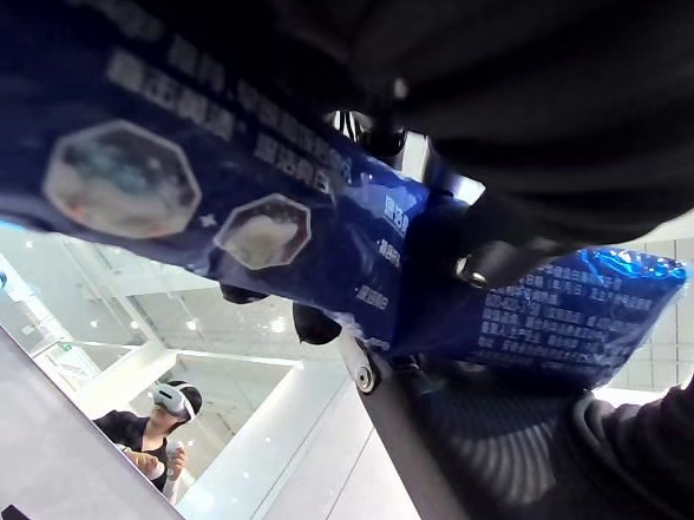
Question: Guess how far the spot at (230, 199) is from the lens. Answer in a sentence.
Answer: The spot at (230, 199) has a depth from the camera of 7.2 cm.

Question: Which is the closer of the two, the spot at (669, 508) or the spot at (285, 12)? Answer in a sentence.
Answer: Of the spot at (285, 12) and the spot at (669, 508), the one nearer the lens is the spot at (285, 12).

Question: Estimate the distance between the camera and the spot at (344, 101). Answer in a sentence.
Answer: The spot at (344, 101) is at a depth of 7.8 cm.

